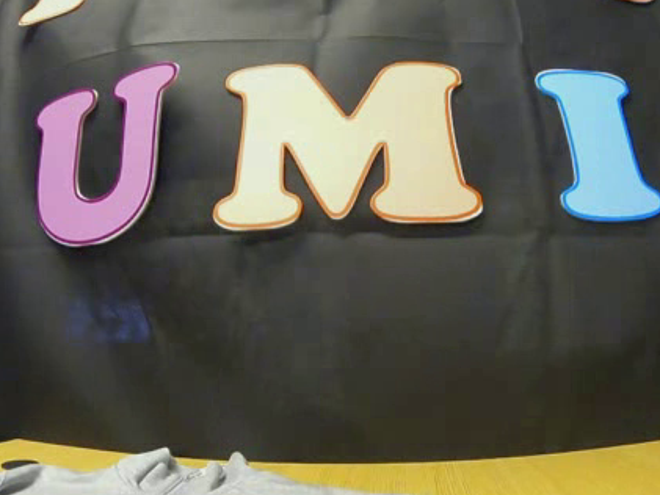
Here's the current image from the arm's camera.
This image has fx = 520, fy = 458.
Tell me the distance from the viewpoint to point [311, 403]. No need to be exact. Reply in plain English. Along the camera's viewing axis, point [311, 403] is 0.63m out.
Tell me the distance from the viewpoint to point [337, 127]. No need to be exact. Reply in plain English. Along the camera's viewing axis, point [337, 127] is 0.70m out.
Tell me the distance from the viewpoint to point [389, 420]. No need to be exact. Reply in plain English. Along the camera's viewing axis, point [389, 420] is 0.61m out.
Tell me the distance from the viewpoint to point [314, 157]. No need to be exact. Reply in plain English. Along the camera's viewing axis, point [314, 157] is 0.69m out.
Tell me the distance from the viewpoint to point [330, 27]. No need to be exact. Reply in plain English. Along the camera's viewing axis, point [330, 27] is 0.76m out.
